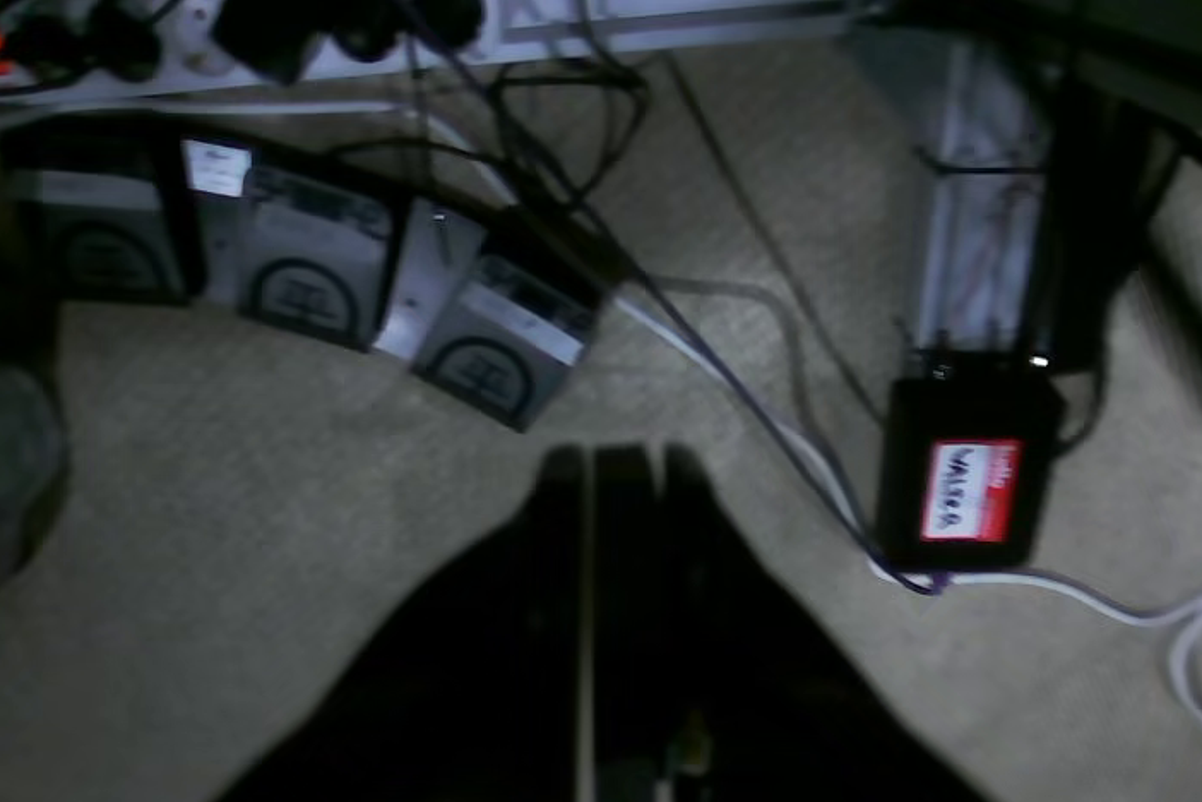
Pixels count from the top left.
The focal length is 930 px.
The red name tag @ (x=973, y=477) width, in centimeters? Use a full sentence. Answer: For the red name tag @ (x=973, y=477), the width is 5.8 cm.
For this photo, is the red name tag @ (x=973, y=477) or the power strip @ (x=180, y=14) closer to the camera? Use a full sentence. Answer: In the comparison between the red name tag @ (x=973, y=477) and the power strip @ (x=180, y=14), the closer to the camera is the power strip.
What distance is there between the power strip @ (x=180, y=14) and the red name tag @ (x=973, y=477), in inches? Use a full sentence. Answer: In the real scene, the power strip @ (x=180, y=14) and the red name tag @ (x=973, y=477) are separated by 20.0 in, point to point.
